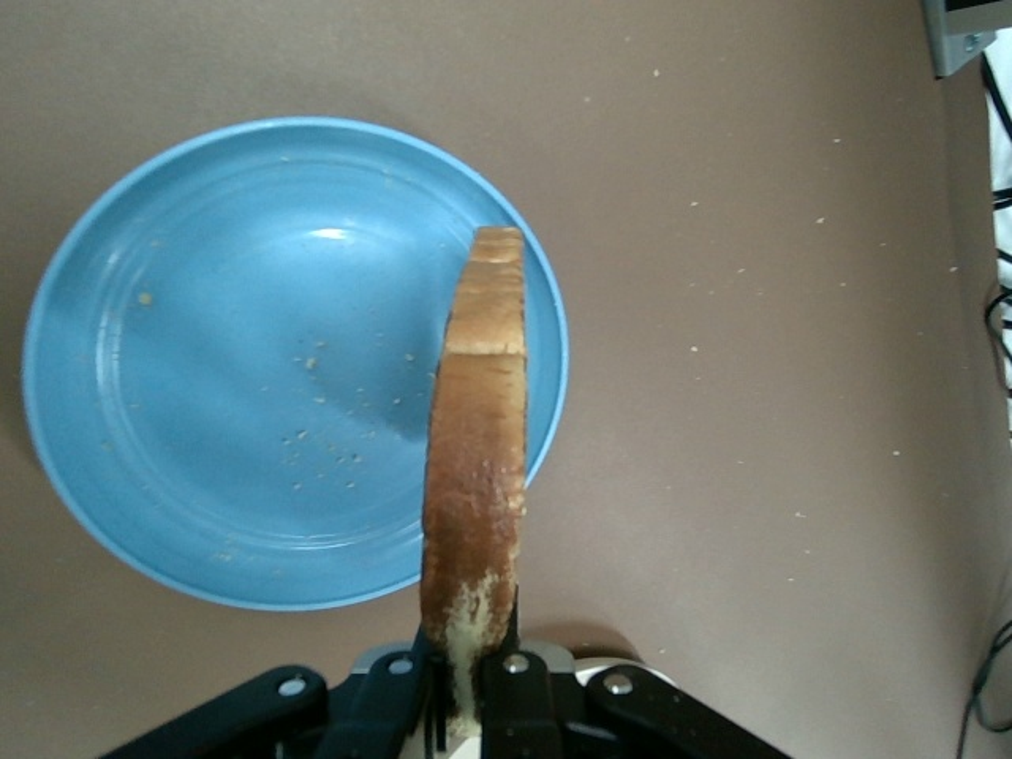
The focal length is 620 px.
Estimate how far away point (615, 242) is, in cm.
29.5
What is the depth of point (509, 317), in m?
0.13
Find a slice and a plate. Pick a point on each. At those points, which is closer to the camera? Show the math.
Slice: at (476, 506), depth ≈ 11.2 cm
Plate: at (207, 397), depth ≈ 23.7 cm
Compare the depths: 11.2 < 23.7
Answer: slice
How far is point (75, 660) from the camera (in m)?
0.26
